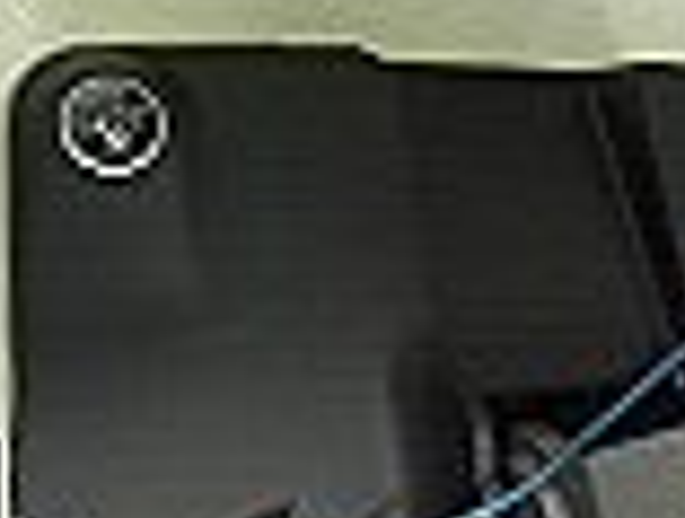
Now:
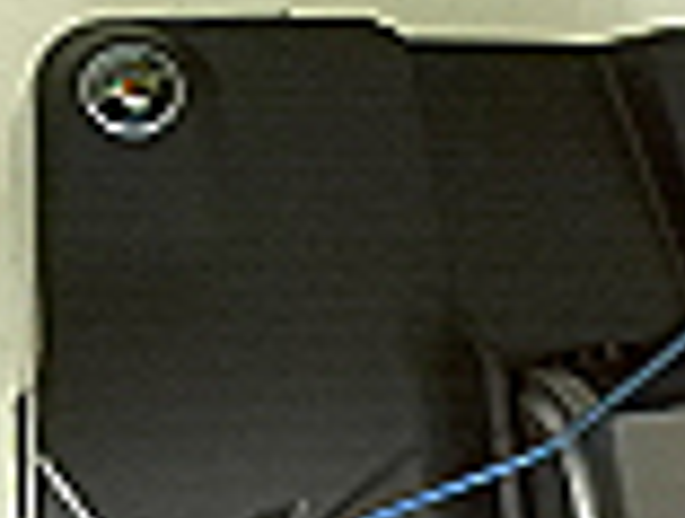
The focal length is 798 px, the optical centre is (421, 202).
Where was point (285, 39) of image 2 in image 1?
[270, 67]
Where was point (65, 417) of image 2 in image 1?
[40, 476]
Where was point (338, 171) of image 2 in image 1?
[324, 211]
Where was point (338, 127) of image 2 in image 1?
[324, 164]
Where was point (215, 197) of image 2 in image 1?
[197, 238]
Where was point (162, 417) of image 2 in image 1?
[141, 470]
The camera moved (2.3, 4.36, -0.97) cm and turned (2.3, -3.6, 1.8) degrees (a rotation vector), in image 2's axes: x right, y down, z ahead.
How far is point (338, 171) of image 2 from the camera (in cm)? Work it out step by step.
Match in image 1: (324, 211)
Lens distortion: small
Corrected for the turn = (324, 211) rotated by (-2.3, 3.6, -1.8) degrees = (375, 245)
Disparity in y = 245 − 171 = 74 px
Pixels from centre = 245 − 202 = 43 px
Depth = (focal length × move down − pixels from centre × move ahead) / disparity = (798 × 4.36 − 43 × (-0.97)) / 74 = (3479.28 − (-41.71)) / 74 = 3520.99 / 74 = 47.6 cm
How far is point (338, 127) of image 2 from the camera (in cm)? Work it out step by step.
Match in image 1: (324, 164)
Lens distortion: small
Corrected for the turn = (324, 164) rotated by (-2.3, 3.6, -1.8) degrees = (374, 198)
Disparity in y = 198 − 127 = 71 px
Pixels from centre = 198 − 202 = -4 px
Depth = (focal length × move down − pixels from centre × move ahead) / disparity = (798 × 4.36 − (-4) × (-0.97)) / 71 = (3479.28 − 3.88) / 71 = 3475.4 / 71 = 48.9 cm
